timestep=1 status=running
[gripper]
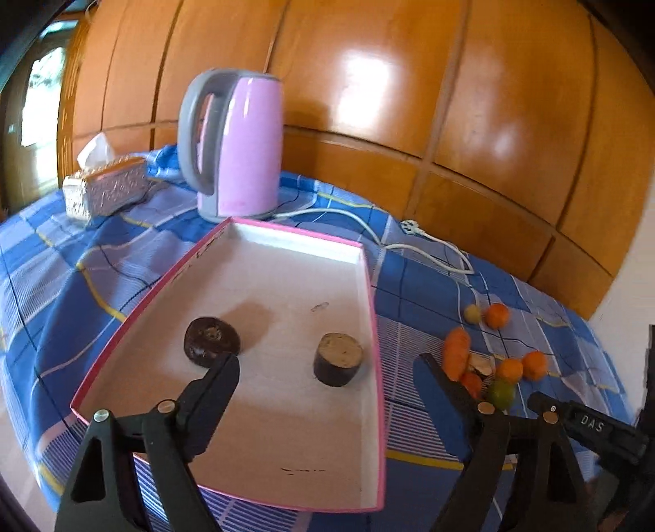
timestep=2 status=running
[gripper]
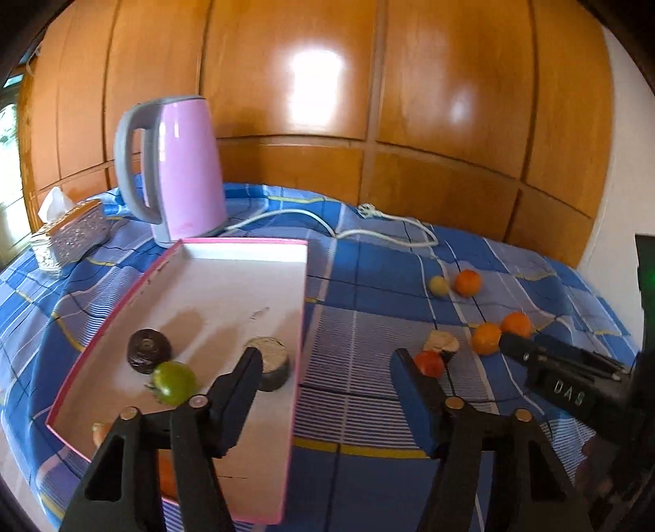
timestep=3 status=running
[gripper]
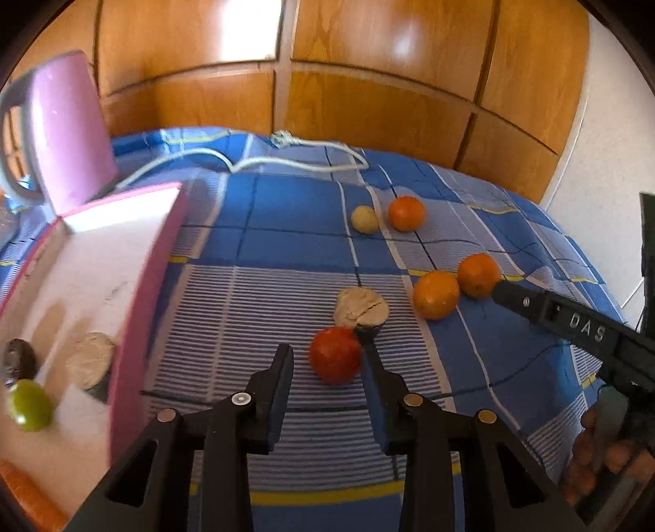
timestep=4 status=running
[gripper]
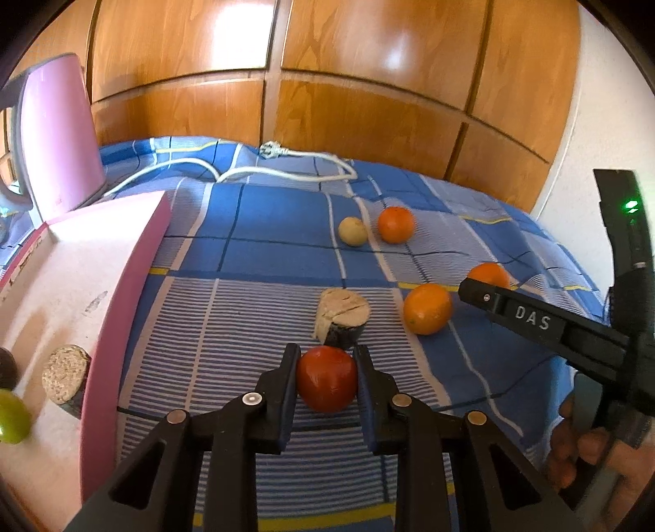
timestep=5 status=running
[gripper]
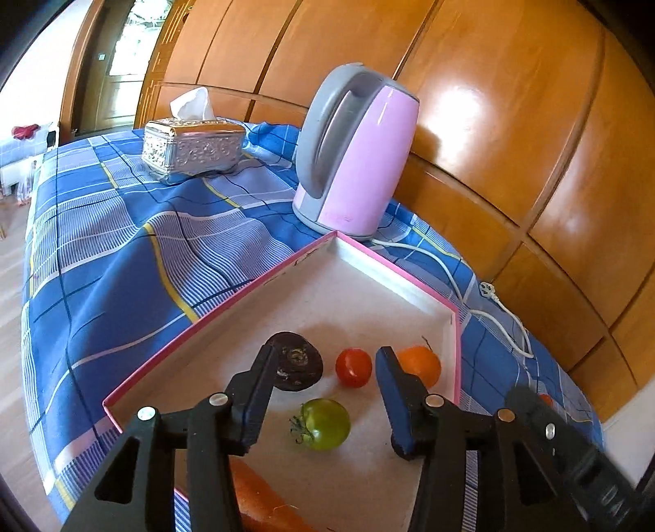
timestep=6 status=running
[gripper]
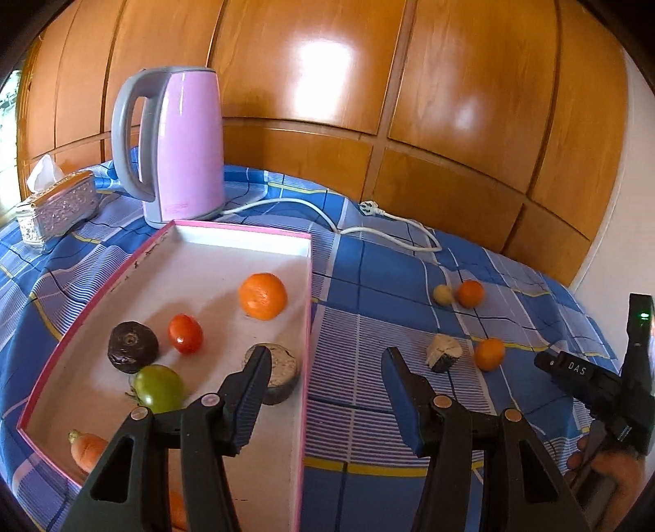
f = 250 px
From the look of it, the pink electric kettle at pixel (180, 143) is 25.4 cm from the camera.
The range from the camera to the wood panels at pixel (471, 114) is 36.2 cm.
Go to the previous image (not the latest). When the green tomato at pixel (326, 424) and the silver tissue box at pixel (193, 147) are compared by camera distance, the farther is the silver tissue box.
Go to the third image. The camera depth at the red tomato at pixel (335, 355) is 12.0 cm.
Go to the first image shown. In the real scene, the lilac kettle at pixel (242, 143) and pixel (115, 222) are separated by 26.4 cm, point to point.
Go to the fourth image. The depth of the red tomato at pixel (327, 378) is 9.7 cm.
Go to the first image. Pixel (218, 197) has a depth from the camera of 33.9 cm.
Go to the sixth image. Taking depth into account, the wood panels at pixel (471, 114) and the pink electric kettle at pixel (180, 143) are 52.8 cm apart.
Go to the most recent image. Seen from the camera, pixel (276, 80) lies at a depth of 36.9 cm.
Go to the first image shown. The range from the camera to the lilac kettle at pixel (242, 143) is 30.1 cm.
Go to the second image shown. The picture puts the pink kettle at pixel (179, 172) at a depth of 29.6 cm.
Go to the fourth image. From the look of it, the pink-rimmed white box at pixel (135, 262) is 13.0 cm from the camera.
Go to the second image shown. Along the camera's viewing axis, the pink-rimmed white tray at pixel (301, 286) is 28.4 cm out.
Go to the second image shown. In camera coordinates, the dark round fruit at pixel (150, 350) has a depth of 16.2 cm.
